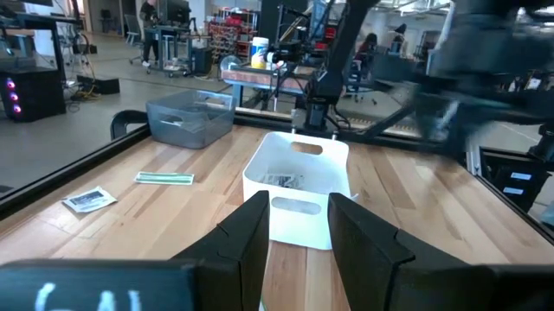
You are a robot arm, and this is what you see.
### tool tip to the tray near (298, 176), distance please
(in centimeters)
Roughly 39.5 centimeters.

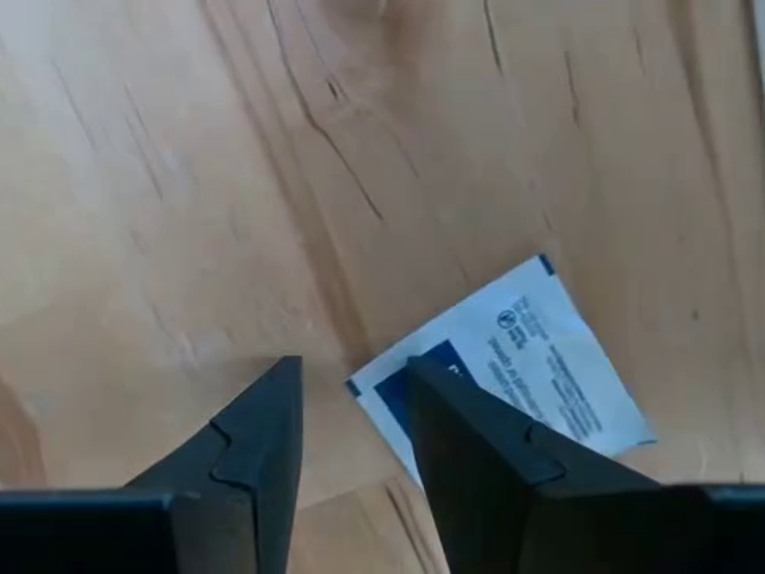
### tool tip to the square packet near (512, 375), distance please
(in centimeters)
Roughly 3.1 centimeters.

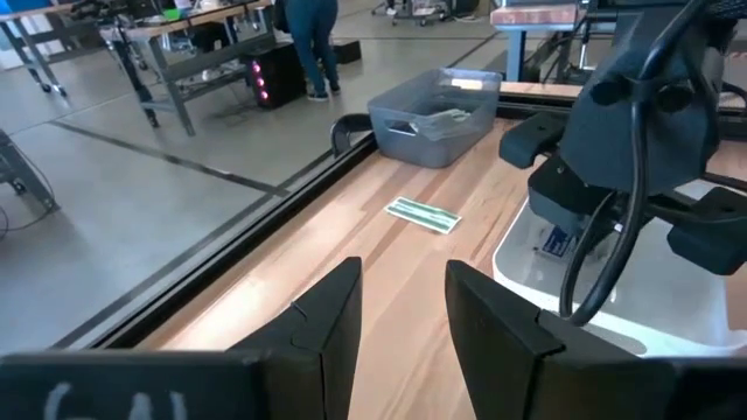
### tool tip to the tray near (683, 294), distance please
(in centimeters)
Roughly 31.3 centimeters.

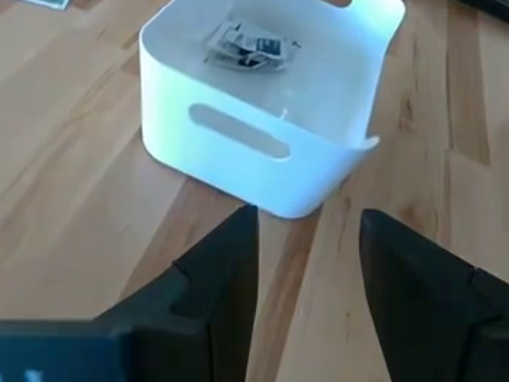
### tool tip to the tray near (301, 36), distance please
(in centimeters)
Roughly 31.6 centimeters.

